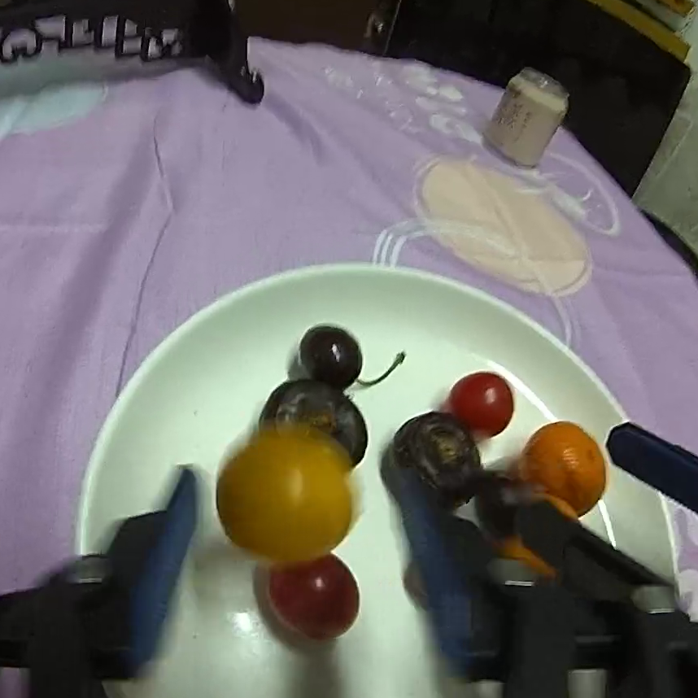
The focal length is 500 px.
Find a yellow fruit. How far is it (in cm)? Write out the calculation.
Pixel: (285, 501)
Endpoints: (216, 495), (353, 495)
Span in the image = 353 - 216 = 137 px
Actual span ≈ 2.9 cm
Depth = focal length * actual span / span in the image = 500 * 2.9 / 137 = 10.6 cm
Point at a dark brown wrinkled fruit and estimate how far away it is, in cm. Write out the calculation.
Pixel: (307, 402)
Endpoints: (272, 392), (367, 437)
Span in the image = sqrt((367 - 272)^2 + (437 - 392)^2) = 105 px
Actual span ≈ 4.0 cm
Depth = focal length * actual span / span in the image = 500 * 4.0 / 105 = 19.0 cm
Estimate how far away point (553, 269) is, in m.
0.338
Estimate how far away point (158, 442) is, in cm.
16.9
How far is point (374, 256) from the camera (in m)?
0.294
